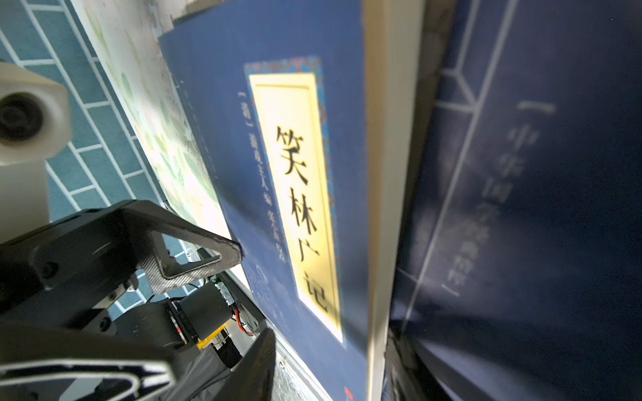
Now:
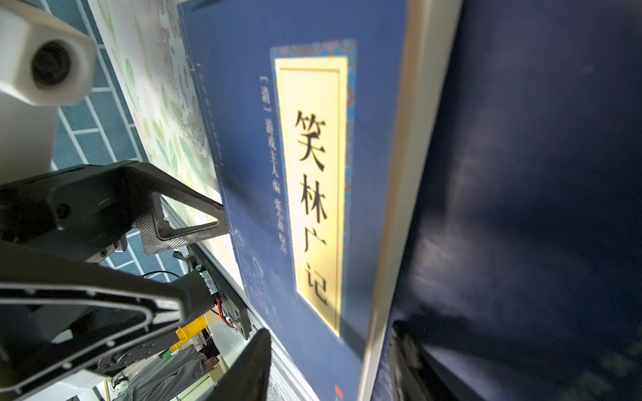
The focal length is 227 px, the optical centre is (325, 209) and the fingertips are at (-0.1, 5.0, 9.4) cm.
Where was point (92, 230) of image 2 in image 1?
[96, 276]
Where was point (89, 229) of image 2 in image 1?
[93, 275]
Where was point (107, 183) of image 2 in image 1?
[104, 228]
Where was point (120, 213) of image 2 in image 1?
[124, 253]
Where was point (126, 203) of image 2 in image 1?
[128, 244]
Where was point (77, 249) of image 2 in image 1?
[79, 298]
